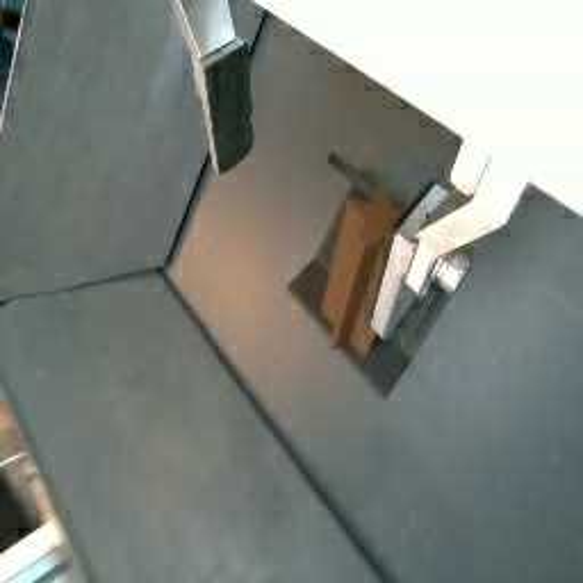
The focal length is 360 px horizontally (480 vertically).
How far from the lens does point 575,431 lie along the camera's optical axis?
272 millimetres

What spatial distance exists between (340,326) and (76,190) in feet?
1.133

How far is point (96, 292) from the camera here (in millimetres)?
470

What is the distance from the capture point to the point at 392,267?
11.2 centimetres

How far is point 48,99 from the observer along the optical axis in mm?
388

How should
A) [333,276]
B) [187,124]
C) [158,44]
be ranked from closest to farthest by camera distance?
[333,276]
[158,44]
[187,124]

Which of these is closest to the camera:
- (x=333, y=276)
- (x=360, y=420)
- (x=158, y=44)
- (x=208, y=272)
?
(x=333, y=276)

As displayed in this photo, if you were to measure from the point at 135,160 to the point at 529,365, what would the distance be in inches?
16.94

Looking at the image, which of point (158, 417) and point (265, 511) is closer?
point (265, 511)

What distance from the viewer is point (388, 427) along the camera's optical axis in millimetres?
343

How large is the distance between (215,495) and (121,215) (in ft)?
0.905

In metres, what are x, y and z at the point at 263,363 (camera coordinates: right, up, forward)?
(-0.025, -0.062, 0.411)

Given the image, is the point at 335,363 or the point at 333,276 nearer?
the point at 333,276

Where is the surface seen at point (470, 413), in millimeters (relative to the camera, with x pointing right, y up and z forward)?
(161, -80, 307)

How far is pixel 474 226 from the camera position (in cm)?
8.9

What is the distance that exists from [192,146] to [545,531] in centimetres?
44.3

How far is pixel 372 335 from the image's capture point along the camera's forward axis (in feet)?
0.975

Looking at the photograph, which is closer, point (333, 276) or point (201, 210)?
point (333, 276)

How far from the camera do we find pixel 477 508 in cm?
30.7

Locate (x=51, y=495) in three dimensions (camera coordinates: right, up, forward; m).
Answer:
(-0.246, -0.161, 0.370)

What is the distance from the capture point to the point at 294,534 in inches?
14.04

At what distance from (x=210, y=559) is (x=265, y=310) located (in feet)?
0.647

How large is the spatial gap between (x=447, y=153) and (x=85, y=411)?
0.429 metres
